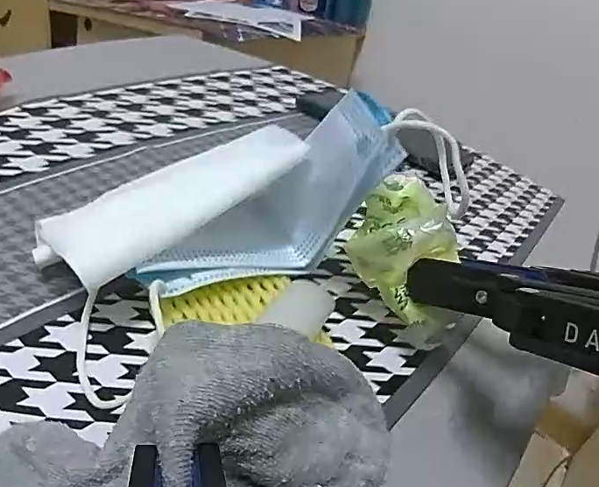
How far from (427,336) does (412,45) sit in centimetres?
111.0

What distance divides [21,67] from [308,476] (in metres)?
0.506

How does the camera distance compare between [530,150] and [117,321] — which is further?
[530,150]

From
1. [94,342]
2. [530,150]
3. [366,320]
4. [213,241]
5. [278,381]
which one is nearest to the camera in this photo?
[278,381]

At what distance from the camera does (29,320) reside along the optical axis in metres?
0.196

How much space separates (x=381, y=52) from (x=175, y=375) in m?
1.251

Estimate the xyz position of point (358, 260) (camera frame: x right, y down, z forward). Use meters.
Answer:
(0.027, 0.007, 0.242)

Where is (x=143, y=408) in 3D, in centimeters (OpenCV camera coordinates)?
(-3.7, 4.0, 12.1)

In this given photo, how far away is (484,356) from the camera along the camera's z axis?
25.3cm

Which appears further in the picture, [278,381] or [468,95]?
[468,95]

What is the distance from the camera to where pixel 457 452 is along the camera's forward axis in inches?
7.73

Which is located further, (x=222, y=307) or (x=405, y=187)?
(x=405, y=187)

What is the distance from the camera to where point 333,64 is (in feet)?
3.853

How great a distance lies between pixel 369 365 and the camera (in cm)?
22.6

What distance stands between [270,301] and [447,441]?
0.091 meters

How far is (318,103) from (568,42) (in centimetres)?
83.2

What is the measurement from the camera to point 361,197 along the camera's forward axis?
0.233m

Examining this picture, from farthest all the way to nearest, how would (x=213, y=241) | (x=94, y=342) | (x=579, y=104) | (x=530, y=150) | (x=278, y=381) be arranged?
(x=530, y=150), (x=579, y=104), (x=213, y=241), (x=94, y=342), (x=278, y=381)

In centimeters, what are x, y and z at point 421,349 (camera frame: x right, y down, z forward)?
(5.8, 4.7, 24.5)

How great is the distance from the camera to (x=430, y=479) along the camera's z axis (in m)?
0.182

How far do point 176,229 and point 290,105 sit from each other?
0.337 m

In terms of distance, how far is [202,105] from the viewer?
459 millimetres

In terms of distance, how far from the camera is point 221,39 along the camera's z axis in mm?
795
